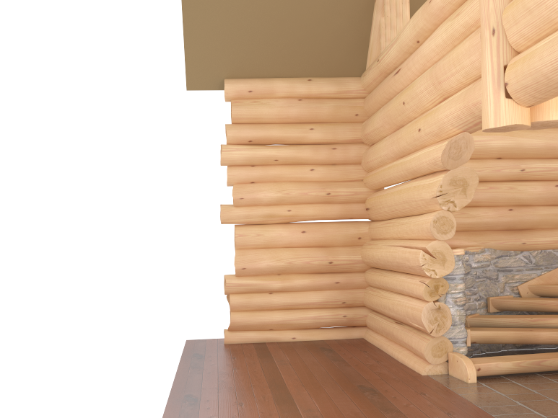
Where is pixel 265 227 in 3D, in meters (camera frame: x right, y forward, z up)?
(-0.23, 10.70, -0.31)

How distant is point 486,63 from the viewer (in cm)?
559

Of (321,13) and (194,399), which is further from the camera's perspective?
(321,13)

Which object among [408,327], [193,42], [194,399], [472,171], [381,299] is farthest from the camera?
[193,42]

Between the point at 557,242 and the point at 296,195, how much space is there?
405 centimetres

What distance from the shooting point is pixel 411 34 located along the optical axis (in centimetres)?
813

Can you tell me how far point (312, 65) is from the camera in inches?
421

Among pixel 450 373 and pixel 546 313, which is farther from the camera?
pixel 546 313

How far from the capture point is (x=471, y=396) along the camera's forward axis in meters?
6.53

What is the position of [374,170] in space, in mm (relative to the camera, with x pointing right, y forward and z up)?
(1535, 10329, 620)

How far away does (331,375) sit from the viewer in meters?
7.80

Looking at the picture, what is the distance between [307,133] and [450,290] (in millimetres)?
4017

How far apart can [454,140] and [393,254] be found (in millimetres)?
2321

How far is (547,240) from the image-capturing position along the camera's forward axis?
9106mm

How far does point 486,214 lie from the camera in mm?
9026

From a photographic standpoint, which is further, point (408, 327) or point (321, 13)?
point (321, 13)

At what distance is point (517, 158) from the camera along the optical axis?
9.19 metres

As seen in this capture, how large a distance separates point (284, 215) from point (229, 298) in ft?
5.59

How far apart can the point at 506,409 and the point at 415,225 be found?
2813mm

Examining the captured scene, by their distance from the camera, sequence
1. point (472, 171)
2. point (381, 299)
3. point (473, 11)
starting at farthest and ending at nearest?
point (381, 299) → point (472, 171) → point (473, 11)

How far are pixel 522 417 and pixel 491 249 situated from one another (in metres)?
3.69

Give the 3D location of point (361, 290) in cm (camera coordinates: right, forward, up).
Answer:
(139, 1074, -138)

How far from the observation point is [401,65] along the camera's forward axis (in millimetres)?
8629
